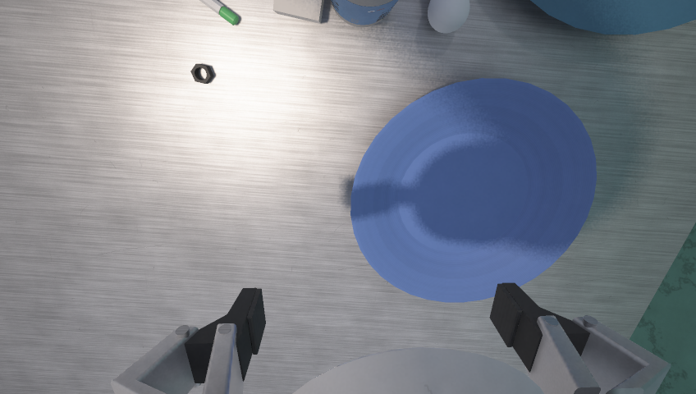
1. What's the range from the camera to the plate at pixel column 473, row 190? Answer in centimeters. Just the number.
27.3
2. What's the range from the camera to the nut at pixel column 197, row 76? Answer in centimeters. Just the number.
23.7
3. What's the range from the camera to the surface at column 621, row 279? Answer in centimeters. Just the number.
31.6
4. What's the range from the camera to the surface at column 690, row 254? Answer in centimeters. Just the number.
45.3
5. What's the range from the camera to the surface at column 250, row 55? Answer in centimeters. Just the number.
23.5
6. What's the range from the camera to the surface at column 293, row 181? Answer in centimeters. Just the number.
27.4
